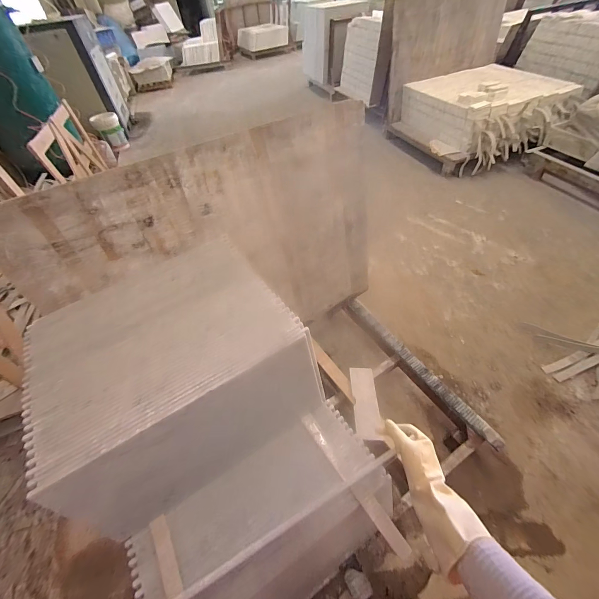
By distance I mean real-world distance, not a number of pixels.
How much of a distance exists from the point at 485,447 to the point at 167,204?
1.434 m

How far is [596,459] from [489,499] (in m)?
0.468

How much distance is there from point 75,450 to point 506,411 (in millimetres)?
1535

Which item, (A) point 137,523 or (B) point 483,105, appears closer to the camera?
(A) point 137,523

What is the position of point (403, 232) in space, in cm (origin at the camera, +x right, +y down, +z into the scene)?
(71.4, -46.2, 200.6)

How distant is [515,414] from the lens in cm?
126.8

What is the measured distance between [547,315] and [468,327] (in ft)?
1.361

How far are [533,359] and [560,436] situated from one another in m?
0.357

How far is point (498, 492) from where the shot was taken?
1.083m

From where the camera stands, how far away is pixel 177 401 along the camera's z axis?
0.634 meters

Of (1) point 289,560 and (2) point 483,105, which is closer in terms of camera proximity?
(1) point 289,560

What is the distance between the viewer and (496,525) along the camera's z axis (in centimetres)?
101.6

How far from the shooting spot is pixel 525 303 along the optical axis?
159.7cm

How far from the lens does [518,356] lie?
56.29 inches

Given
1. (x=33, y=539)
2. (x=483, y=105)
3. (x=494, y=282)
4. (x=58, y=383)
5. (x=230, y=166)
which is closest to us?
(x=58, y=383)

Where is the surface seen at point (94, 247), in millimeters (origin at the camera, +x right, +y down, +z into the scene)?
(-571, -144, 811)

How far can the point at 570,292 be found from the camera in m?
1.602

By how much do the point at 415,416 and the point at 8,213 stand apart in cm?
151.4

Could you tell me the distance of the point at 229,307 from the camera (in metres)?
0.791

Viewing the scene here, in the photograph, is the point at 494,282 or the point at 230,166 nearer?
the point at 230,166

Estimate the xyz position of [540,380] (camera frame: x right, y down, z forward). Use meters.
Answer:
(1.108, 0.372, 1.345)

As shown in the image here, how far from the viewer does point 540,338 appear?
145.8cm

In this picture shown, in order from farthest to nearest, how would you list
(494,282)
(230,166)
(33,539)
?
1. (494,282)
2. (33,539)
3. (230,166)
